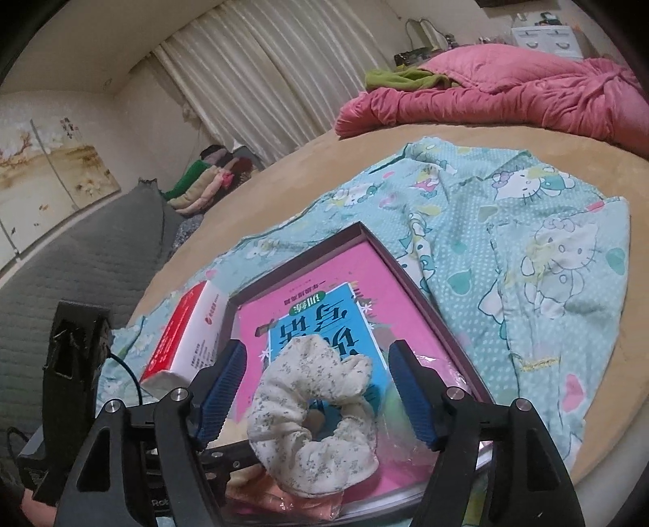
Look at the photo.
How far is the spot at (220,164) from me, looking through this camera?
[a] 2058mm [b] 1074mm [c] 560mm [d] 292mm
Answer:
[a]
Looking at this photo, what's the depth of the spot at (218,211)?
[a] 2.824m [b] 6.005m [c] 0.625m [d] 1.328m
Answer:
[d]
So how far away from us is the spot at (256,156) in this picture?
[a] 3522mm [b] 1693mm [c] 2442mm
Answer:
[c]
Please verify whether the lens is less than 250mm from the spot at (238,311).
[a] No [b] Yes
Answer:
[a]
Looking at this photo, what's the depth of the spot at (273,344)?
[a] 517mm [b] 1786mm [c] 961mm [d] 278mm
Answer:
[d]
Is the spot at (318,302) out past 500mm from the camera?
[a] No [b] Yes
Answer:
[a]
